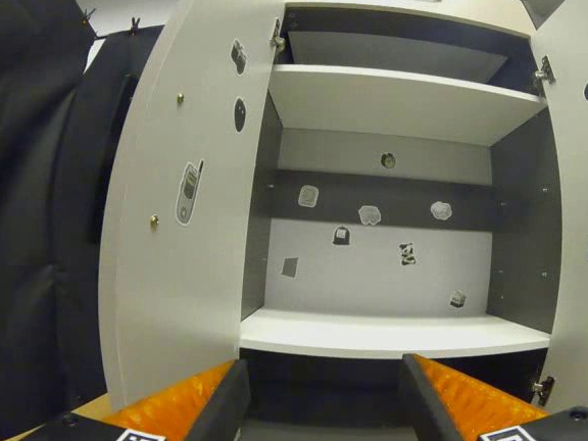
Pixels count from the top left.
[request] What is the depth value of pixel column 530, row 299?
(A) 0.427 meters
(B) 0.212 meters
[reply] A
[request] From this vantage point, how far off is pixel column 532, row 262?
(A) 1.403 meters
(B) 0.243 meters
(C) 0.436 meters
(D) 0.782 meters
[reply] C
[request] depth of the white shoe cabinet near column 385, row 337
(A) 0.439 meters
(B) 1.030 meters
(C) 0.672 meters
(D) 0.286 meters
[reply] A
